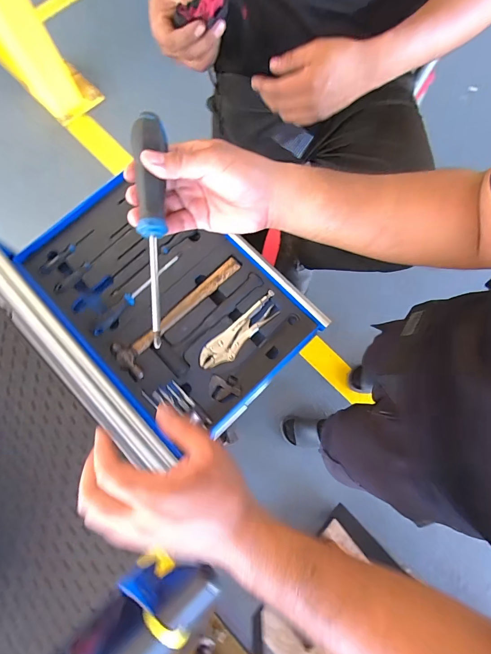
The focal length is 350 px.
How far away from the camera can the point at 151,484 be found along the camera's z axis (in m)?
0.259

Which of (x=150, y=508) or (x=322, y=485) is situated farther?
(x=322, y=485)

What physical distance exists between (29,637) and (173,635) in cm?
14.3

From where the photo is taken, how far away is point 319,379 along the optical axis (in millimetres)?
1386

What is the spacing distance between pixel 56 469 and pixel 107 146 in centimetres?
167.9

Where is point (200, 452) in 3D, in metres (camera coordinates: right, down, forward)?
(-0.037, 0.104, 0.287)

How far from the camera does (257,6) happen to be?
1.713 feet

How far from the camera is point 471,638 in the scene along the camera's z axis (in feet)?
0.836

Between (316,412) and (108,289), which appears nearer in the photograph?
(108,289)

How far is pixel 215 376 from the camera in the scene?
72.8 cm

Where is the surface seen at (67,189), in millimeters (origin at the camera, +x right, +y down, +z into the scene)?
(-982, -761, 1912)

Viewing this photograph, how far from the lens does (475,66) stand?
3.305 ft

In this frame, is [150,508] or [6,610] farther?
[6,610]

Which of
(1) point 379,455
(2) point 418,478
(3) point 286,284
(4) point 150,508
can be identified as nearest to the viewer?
(4) point 150,508

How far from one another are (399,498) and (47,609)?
1.741 ft

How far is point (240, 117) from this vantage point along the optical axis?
0.639m

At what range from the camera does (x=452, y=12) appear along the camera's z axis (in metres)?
0.481

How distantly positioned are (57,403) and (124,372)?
335 millimetres

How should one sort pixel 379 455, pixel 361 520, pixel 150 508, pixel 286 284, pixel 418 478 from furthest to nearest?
pixel 361 520
pixel 286 284
pixel 379 455
pixel 418 478
pixel 150 508

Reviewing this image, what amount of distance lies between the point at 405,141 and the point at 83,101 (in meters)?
1.783

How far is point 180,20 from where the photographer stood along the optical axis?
449 millimetres

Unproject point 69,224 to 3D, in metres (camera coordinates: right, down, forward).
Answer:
(-0.423, -0.245, 0.832)

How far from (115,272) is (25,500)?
0.521 meters
